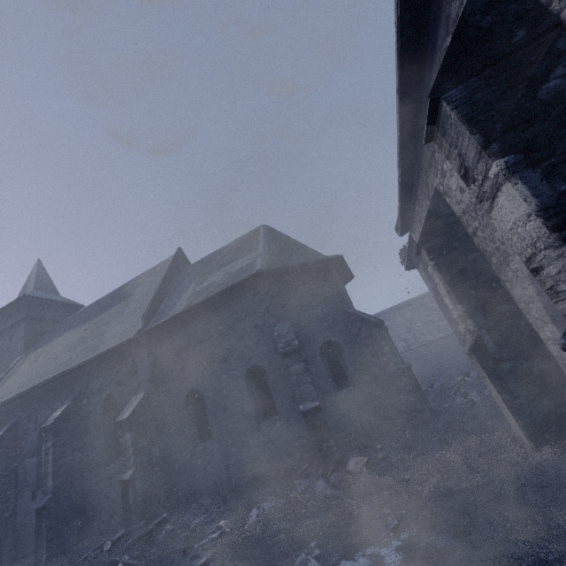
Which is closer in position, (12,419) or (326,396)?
(326,396)

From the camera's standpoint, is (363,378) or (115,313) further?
(115,313)

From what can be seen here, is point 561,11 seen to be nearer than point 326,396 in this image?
Yes

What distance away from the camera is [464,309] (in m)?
6.04

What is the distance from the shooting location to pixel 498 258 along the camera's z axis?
557 centimetres

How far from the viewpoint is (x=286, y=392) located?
9969mm

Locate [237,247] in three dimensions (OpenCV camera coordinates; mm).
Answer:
(-2495, -1962, 15500)

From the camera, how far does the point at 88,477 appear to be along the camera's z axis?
38.7 ft

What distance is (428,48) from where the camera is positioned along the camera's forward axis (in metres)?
4.53

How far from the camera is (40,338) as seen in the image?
20734mm

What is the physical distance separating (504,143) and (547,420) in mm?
5437

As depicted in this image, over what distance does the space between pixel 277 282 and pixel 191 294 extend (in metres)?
4.53

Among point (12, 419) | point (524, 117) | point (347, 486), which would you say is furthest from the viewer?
point (12, 419)

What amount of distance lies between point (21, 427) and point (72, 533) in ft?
20.8

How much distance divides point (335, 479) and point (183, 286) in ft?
37.2

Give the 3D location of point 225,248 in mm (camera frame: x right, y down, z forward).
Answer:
(-3342, -2046, 16578)

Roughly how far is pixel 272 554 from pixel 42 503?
11.1 meters

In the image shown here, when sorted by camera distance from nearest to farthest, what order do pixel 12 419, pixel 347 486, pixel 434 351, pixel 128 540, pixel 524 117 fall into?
1. pixel 524 117
2. pixel 347 486
3. pixel 128 540
4. pixel 12 419
5. pixel 434 351

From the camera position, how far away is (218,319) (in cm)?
1170

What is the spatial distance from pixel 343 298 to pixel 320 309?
4.18 ft

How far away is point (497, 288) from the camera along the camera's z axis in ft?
19.4

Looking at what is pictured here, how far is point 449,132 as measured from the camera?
2.92 meters

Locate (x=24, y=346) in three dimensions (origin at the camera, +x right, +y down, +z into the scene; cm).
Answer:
(-1794, 438, 1962)
